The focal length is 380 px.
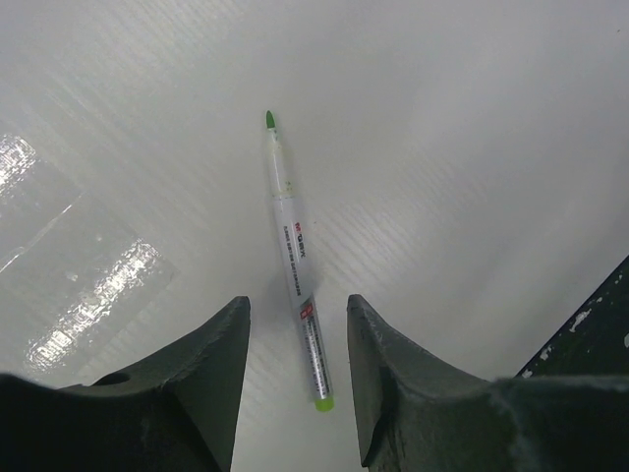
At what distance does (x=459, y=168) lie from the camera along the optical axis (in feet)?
0.598

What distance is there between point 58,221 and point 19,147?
0.030 metres

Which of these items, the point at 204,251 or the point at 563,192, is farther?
the point at 563,192

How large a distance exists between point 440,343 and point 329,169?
104mm

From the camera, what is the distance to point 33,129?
5.57 inches

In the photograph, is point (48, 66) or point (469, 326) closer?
point (48, 66)

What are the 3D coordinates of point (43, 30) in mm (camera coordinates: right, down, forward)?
(-101, -76, 138)

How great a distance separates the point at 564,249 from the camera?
0.665ft

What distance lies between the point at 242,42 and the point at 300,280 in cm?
10.1

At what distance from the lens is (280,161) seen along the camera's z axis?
16.0 centimetres

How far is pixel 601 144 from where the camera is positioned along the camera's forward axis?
199 mm

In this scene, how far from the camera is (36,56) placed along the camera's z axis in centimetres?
13.9

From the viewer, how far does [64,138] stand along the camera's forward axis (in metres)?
0.144

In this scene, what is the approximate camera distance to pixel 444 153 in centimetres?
18.0

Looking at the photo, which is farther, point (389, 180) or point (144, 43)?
point (389, 180)

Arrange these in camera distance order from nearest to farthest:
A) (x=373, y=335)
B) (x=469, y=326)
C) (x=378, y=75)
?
(x=373, y=335)
(x=378, y=75)
(x=469, y=326)

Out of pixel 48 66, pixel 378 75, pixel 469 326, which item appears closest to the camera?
pixel 48 66

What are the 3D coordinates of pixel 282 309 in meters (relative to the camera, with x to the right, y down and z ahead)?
(-0.017, 0.031, 0.173)

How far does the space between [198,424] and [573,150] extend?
0.699 ft

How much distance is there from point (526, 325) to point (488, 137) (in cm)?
10.2

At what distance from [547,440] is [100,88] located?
170mm

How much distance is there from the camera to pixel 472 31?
17.4 centimetres

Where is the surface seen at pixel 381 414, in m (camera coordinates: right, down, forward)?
(0.013, 0.037, 0.080)
